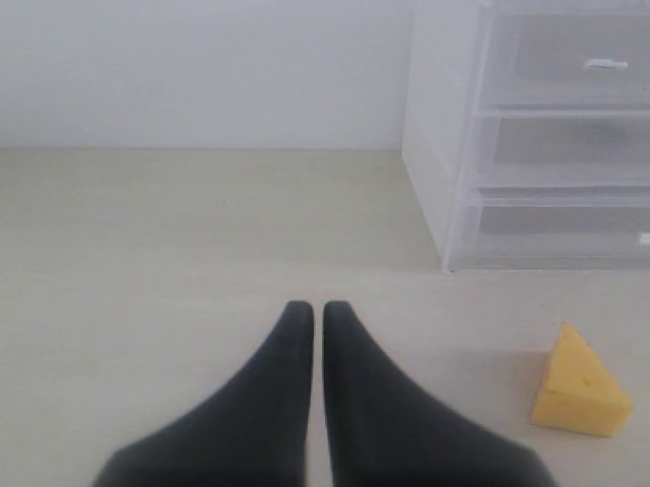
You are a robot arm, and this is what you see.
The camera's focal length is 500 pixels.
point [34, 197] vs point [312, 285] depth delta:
15 centimeters
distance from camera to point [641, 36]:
36 centimeters
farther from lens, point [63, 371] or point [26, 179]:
Point [26, 179]
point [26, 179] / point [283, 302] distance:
42 centimeters
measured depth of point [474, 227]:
45 centimeters
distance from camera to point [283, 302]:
42 centimeters
